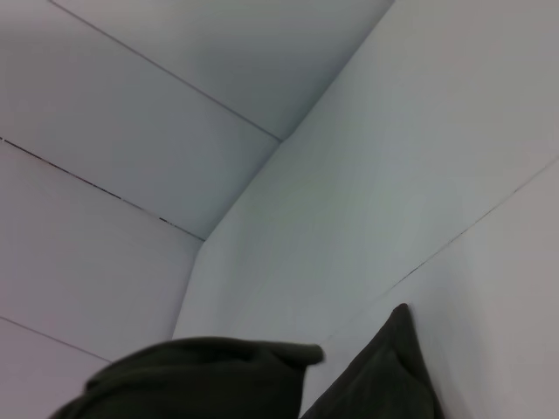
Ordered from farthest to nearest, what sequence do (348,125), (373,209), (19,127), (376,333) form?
1. (19,127)
2. (348,125)
3. (373,209)
4. (376,333)

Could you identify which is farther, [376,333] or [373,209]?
[373,209]

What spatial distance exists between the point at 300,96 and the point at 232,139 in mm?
176

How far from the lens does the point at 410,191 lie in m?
0.52

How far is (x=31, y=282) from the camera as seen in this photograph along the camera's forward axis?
3.361 feet

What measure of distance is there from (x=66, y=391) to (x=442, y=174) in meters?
0.79

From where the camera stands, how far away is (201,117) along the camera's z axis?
1.06 m

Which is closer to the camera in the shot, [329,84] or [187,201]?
[329,84]

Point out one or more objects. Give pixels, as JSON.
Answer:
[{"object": "shirt", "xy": [219, 380]}]

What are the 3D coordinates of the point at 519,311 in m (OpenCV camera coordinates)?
(0.145, 0.062, 0.331)

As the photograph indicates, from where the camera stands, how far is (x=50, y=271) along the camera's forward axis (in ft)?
3.47

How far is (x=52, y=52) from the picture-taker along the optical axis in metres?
0.99

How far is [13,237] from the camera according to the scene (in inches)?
41.50

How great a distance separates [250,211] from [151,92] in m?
0.30

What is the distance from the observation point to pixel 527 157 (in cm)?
39.5

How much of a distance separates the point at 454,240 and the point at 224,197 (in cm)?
83.0

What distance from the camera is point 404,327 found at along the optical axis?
41.7 cm

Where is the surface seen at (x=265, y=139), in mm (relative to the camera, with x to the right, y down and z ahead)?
(-41, -148, 1085)
